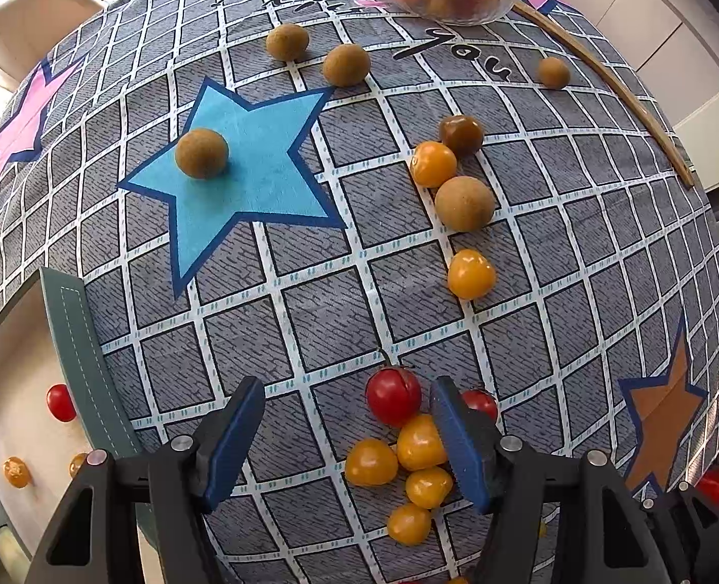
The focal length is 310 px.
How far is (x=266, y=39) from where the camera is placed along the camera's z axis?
15.2 centimetres

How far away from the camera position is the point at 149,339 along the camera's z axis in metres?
0.127

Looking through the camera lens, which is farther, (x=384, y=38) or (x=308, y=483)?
(x=384, y=38)

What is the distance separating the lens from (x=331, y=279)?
136mm

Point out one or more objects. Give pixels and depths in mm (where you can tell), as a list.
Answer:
- grey checked tablecloth [323, 303]: 133 mm
- red tomato [393, 396]: 115 mm
- white box [5, 359]
- wooden stick [614, 85]

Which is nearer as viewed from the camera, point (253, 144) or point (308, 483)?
point (308, 483)

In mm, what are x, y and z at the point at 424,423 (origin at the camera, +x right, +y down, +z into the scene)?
(26, 52, 115)

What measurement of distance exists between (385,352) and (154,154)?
16.9 centimetres

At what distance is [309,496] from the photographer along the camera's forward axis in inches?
4.76

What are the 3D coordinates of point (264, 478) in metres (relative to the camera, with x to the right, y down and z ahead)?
(-0.043, 0.086, 0.120)

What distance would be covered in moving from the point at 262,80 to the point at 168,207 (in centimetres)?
9.4

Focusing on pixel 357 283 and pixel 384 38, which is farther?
pixel 384 38

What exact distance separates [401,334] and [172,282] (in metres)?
0.111

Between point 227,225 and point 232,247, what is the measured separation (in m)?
0.012

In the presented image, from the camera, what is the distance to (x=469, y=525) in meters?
0.120

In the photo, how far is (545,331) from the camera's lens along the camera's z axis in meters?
0.135

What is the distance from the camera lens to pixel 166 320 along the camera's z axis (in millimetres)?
129

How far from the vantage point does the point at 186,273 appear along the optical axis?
13.3cm
